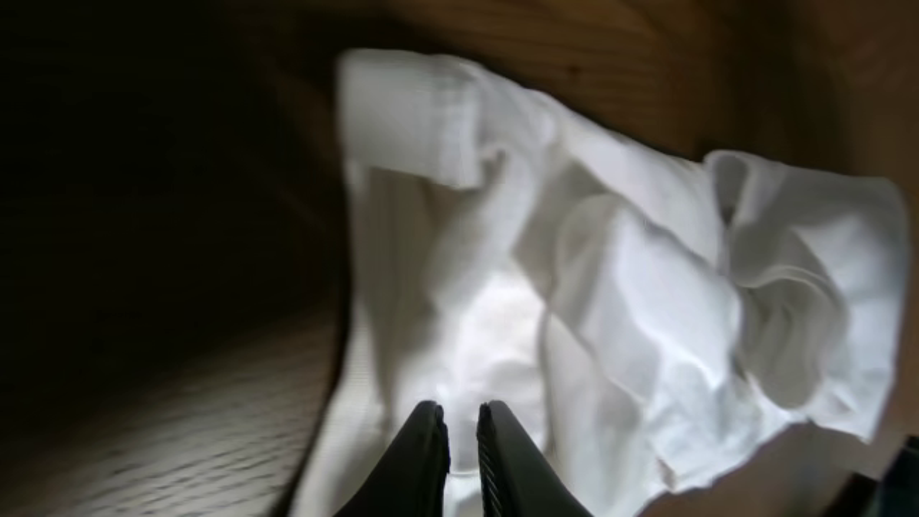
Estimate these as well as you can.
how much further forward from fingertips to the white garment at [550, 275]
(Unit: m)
0.05 m
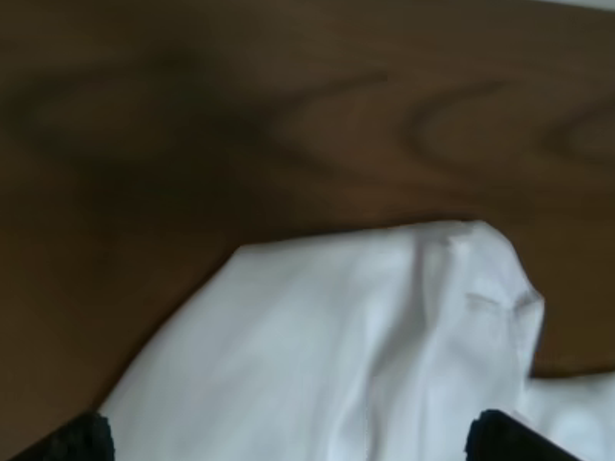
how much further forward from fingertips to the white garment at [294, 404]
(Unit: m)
0.11 m
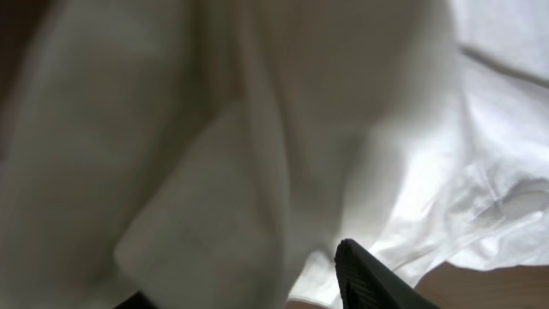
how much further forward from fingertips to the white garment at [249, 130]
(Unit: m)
0.03 m
